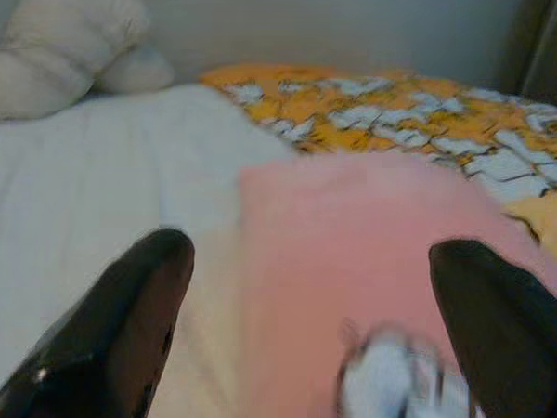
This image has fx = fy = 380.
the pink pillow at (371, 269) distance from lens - 21.0 centimeters
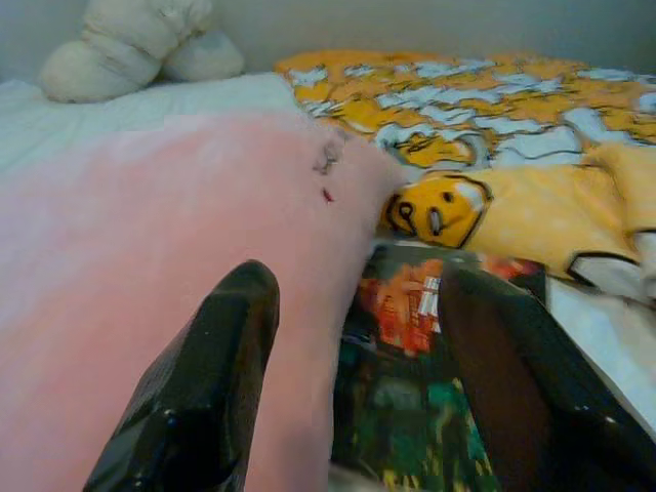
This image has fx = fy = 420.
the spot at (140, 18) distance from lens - 93.7 centimeters
